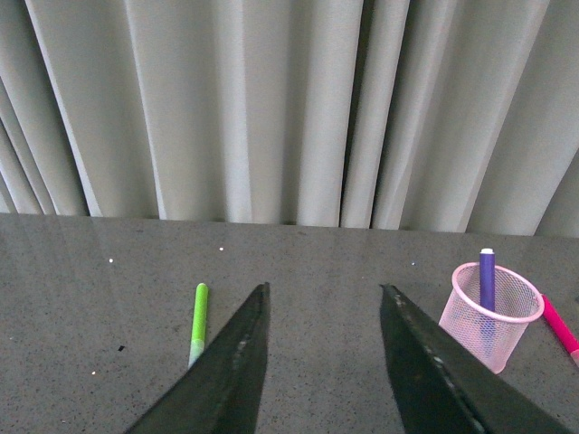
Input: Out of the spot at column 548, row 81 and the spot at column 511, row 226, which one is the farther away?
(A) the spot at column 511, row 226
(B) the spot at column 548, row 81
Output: A
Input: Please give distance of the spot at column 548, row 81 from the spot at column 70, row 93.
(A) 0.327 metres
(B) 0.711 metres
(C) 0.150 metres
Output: B
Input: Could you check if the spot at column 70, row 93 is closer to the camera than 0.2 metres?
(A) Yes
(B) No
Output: B
